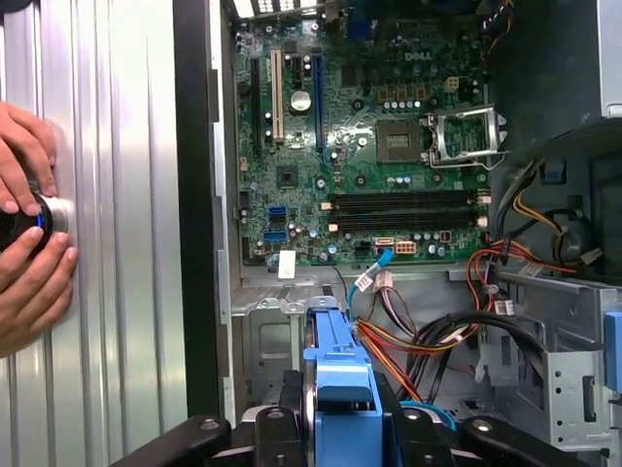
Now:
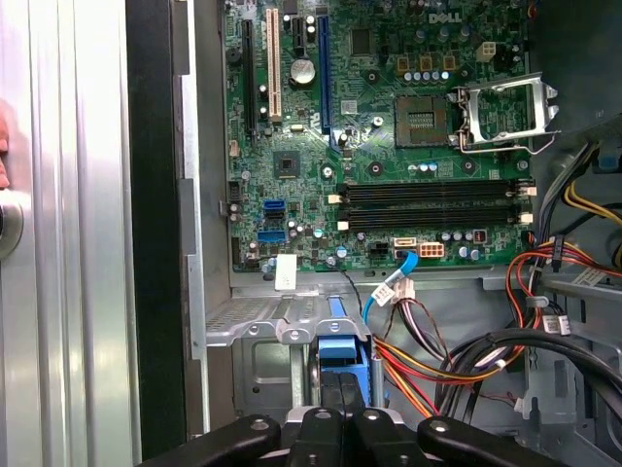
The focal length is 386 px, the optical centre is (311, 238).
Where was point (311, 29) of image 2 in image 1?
[307, 66]
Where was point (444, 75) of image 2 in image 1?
[417, 104]
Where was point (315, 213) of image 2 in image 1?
[310, 217]
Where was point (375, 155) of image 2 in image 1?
[360, 169]
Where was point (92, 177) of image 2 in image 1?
[125, 189]
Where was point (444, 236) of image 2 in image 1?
[416, 236]
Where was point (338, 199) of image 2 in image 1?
[329, 206]
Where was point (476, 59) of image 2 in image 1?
[444, 90]
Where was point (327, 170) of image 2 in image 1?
[320, 182]
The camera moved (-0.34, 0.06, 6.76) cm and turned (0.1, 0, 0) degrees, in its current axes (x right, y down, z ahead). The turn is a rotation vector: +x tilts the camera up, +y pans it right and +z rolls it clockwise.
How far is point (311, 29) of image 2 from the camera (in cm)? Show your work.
Same point in image 1: (307, 66)
Lens distortion: small
With the camera's turn undone = (307, 66) rotated by (-0.1, 0, 0) degrees = (307, 67)
Disparity in y = 67 - 29 = 38 px
Pixels from centre = 67 - 238 = -171 px
Depth = (focal length * move down - pixels from centre * move ahead) / disparity = (386 * 0.06 - (-171) * 6.76) / 38 = (23.16 - (-1155.96)) / 38 = 1179.12 / 38 = 31.0 cm
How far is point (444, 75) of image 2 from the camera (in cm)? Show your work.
Same point in image 1: (417, 104)
Lens distortion: small
With the camera's turn undone = (417, 104) rotated by (-0.1, 0, 0) degrees = (417, 105)
Disparity in y = 105 - 75 = 30 px
Pixels from centre = 105 - 238 = -133 px
Depth = (focal length * move down - pixels from centre * move ahead) / disparity = (386 * 0.06 - (-133) * 6.76) / 30 = (23.16 - (-899.08)) / 30 = 922.24 / 30 = 30.7 cm
